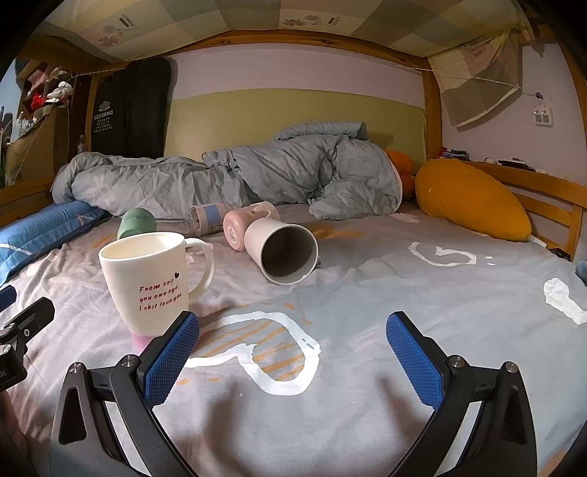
the bedsheet near x=367, y=293 distance from lens (centimetres) = 26.3
camera-nearest of the spot at x=251, y=394 and the spot at x=276, y=177 = spot at x=251, y=394
the spot at x=258, y=77 distance to camera (centimetres) = 89.3
Euclidean distance the bedsheet near x=367, y=293 to the spot at x=258, y=77 (centimetres) = 114.5
nearest pick (the spot at x=194, y=108, the spot at x=330, y=272) = spot at x=330, y=272
